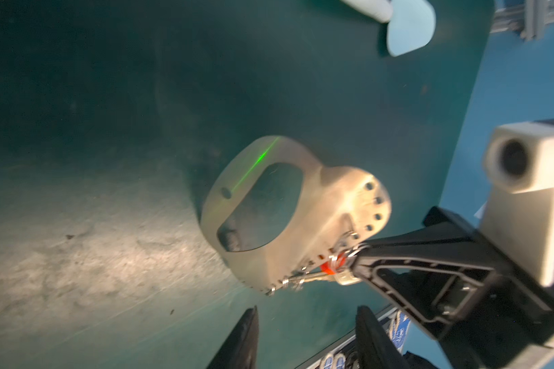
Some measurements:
**Question:** Gripper aimed at the keys at (x=332, y=266), within 1 centimeter? True or false?
**Answer:** False

**Question:** how much further forward from the fingertips to the keys at (x=332, y=266)
Answer in a sentence.
**Answer:** The forward distance from the fingertips along the gripper's axis to the keys at (x=332, y=266) is 4.1 centimeters.

